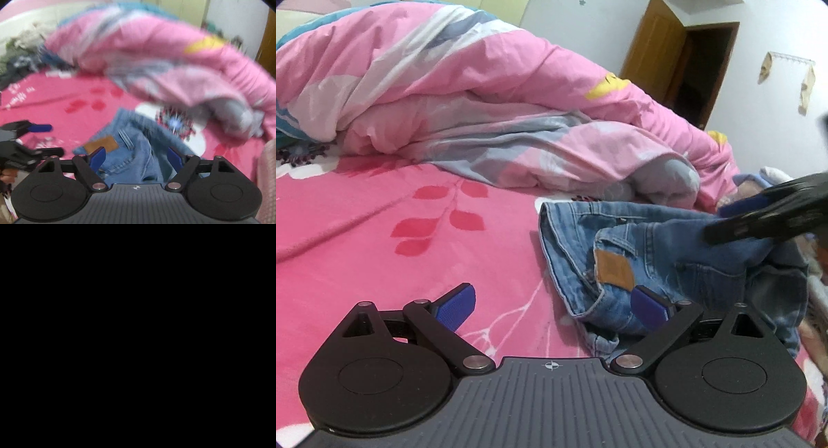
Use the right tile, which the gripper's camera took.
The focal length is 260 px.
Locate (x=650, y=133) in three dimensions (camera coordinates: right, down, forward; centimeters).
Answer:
(20.2, -19.3, 48.4)

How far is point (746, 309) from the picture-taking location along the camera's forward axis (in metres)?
0.08

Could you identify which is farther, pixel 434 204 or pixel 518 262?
pixel 434 204

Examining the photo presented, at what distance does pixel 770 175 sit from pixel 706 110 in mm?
1876

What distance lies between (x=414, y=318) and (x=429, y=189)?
11.31 inches

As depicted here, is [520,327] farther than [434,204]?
No

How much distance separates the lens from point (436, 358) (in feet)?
0.20

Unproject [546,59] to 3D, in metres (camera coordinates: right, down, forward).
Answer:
(-0.010, -0.285, 0.371)

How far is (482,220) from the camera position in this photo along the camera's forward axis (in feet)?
1.04

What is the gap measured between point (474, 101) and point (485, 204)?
0.17m

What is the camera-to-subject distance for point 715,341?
6.3cm

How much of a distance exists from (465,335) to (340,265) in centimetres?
12.7

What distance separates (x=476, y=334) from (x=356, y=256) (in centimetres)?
13.0

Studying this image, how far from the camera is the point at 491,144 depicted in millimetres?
399

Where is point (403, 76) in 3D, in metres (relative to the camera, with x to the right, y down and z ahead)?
(-0.208, -0.210, 0.271)

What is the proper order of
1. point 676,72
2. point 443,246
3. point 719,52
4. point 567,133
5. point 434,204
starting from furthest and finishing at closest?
1. point 676,72
2. point 719,52
3. point 567,133
4. point 434,204
5. point 443,246

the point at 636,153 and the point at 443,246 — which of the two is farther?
the point at 636,153

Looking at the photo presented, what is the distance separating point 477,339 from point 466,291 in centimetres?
5.9

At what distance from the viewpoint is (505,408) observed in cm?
4.6

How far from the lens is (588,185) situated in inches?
18.12

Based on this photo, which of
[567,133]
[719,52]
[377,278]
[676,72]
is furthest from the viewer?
[676,72]

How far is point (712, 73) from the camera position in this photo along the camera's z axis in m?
1.74

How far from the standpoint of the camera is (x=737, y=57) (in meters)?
1.36
